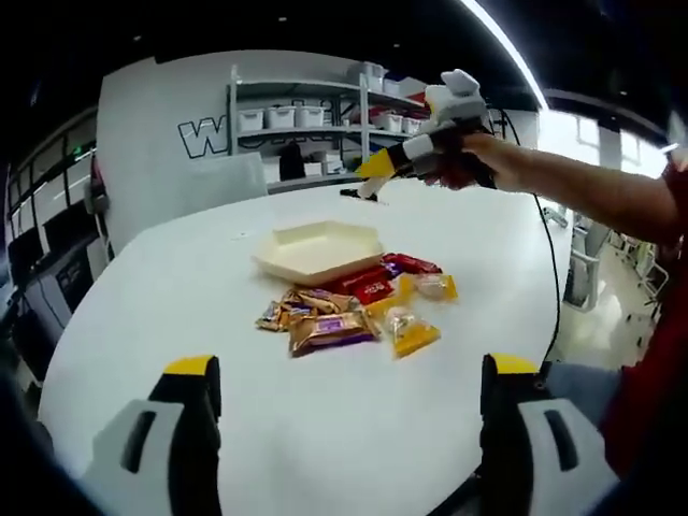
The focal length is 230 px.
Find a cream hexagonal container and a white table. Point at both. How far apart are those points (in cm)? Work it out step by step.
Cream hexagonal container: pixel (317, 249), depth ≈ 41.2 cm
White table: pixel (215, 312), depth ≈ 25.5 cm
Offset across the image ≈ 14.6 cm
Depth offset = 41.2 - 25.5 = 15.7 cm
Total distance = sqrt(offset across the image^2 + depth offset^2) = sqrt(14.6^2 + 15.7^2) = 21.4 cm
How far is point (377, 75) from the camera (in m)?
2.151
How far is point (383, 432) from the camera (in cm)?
12.6
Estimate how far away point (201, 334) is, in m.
0.215
